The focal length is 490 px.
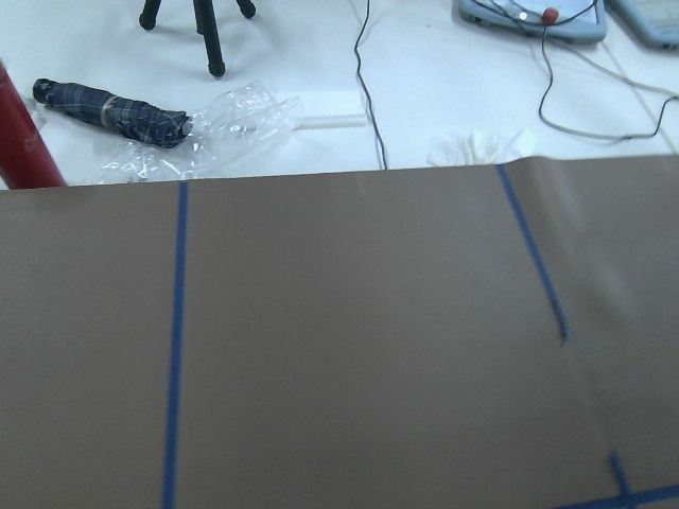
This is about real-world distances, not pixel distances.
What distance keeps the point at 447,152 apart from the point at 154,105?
472mm

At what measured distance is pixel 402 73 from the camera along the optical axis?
0.893 metres

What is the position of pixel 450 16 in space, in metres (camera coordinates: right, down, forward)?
(0.224, -0.490, 1.001)

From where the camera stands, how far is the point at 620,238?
0.607 metres

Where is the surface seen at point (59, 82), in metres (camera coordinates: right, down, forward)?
(-0.446, -0.279, 0.783)

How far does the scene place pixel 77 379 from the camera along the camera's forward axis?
17.64 inches

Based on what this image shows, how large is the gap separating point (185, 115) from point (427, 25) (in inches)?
21.16

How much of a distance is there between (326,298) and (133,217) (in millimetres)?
233

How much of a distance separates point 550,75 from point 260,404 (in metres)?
0.825

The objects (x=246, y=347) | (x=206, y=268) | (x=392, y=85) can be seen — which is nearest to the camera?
(x=246, y=347)

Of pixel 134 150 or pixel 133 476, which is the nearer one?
pixel 133 476

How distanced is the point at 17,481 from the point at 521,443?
43.7 centimetres

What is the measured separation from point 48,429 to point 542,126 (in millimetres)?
833

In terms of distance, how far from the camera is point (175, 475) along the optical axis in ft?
1.362

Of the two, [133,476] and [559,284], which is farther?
[559,284]

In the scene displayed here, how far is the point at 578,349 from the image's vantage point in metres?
0.520

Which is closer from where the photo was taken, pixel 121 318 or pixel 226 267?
pixel 121 318

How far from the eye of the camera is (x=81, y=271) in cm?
50.5

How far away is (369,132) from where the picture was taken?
2.640 ft

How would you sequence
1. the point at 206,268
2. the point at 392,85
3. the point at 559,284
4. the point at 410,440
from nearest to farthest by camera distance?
the point at 410,440, the point at 206,268, the point at 559,284, the point at 392,85

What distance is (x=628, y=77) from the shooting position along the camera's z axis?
37.60 inches

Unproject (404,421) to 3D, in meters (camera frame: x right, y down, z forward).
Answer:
(0.060, 0.153, 0.461)

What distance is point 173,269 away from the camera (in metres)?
0.518
